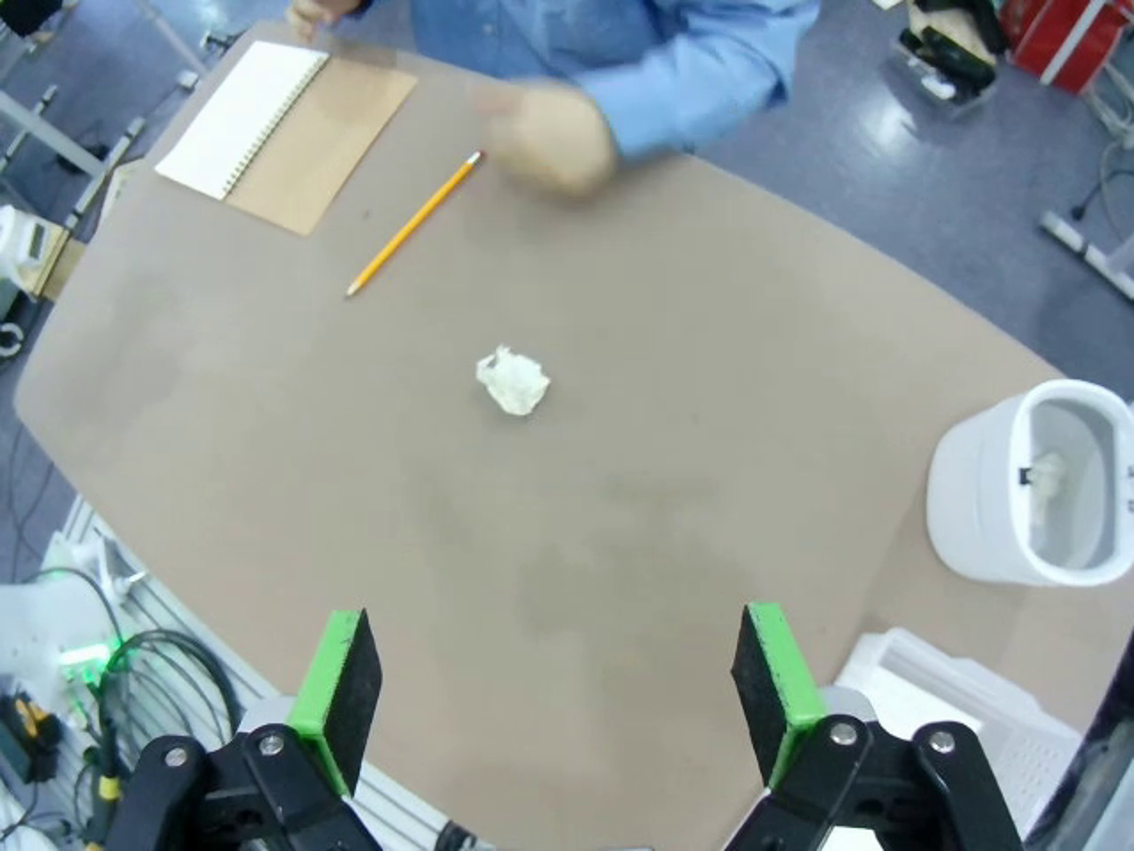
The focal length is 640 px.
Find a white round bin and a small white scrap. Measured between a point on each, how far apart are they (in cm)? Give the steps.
White round bin: pixel (1005, 509), depth ~ 33.5 cm
Small white scrap: pixel (514, 380), depth ~ 50.1 cm
Difference across the image ~ 32.7 cm
Depth difference = 50.1 - 33.5 = 16.6 cm
Straight-line distance = sqrt(difference across the image**2 + depth difference**2) = sqrt(32.7**2 + 16.6**2) = 36.7 cm
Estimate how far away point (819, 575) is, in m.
0.465
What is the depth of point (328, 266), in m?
0.561
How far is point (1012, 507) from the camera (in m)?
0.328
